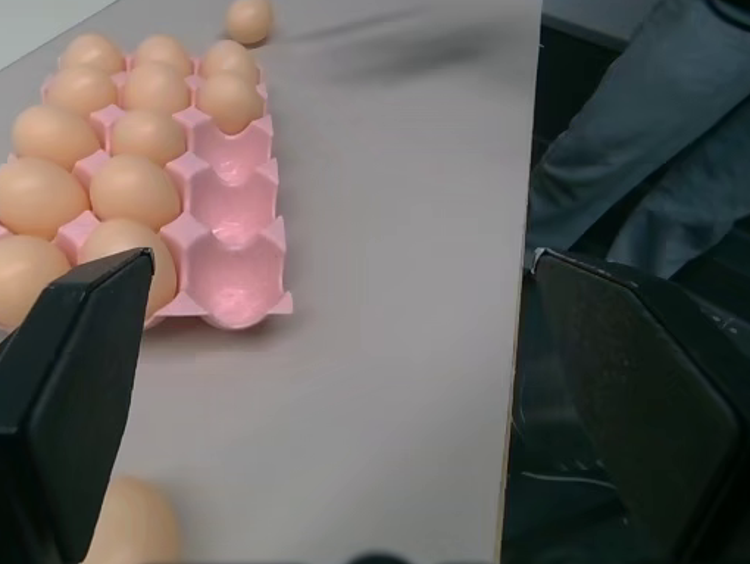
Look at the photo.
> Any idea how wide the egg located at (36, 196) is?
3.5 cm.
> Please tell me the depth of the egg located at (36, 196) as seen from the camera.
25.2 cm.
